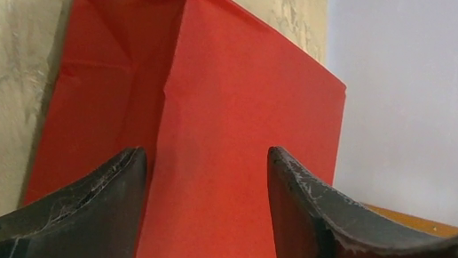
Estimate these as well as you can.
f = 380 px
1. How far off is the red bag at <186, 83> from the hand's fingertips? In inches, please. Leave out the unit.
1.2
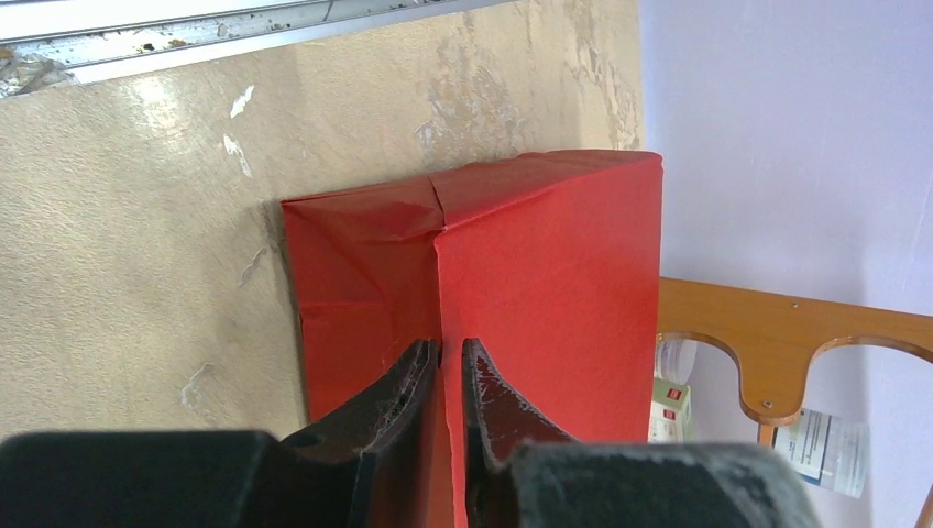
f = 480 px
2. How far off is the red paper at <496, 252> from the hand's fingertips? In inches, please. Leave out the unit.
1.4
